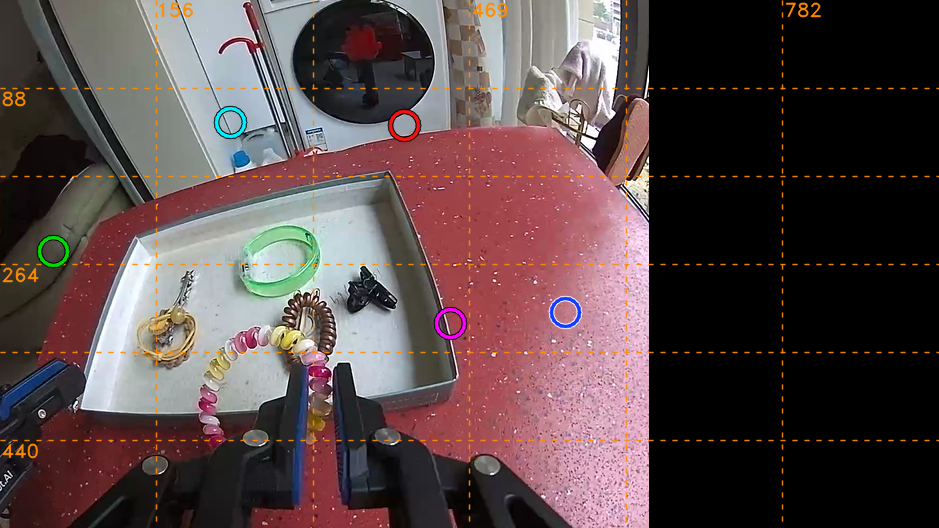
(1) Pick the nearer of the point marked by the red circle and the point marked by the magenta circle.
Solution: The point marked by the magenta circle.
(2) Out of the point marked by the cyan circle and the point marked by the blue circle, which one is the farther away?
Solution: The point marked by the cyan circle.
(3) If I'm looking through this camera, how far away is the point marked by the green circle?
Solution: Roughly 69.8 cm.
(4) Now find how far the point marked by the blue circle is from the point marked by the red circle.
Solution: Roughly 113.2 cm.
